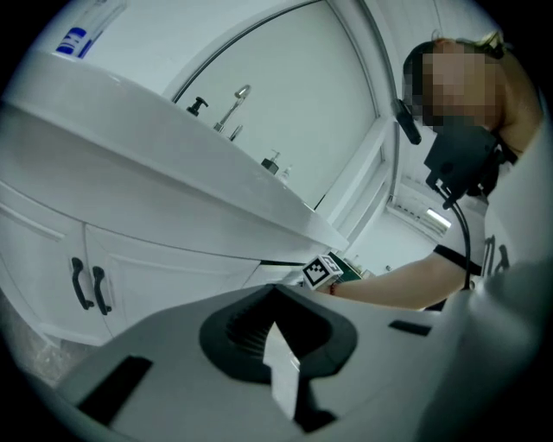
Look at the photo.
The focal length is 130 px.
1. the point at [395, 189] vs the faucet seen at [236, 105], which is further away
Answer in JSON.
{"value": "point at [395, 189]"}
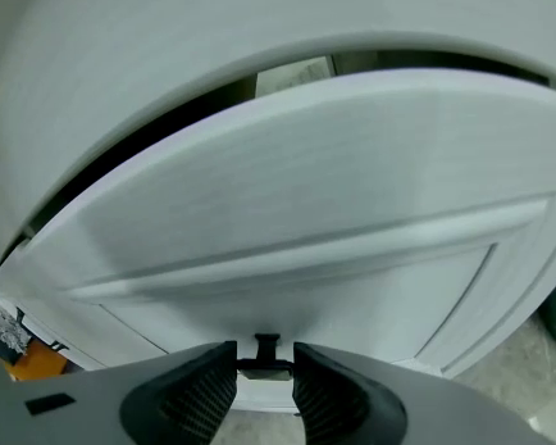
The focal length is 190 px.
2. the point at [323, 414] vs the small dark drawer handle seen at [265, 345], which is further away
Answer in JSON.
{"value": "small dark drawer handle seen at [265, 345]"}
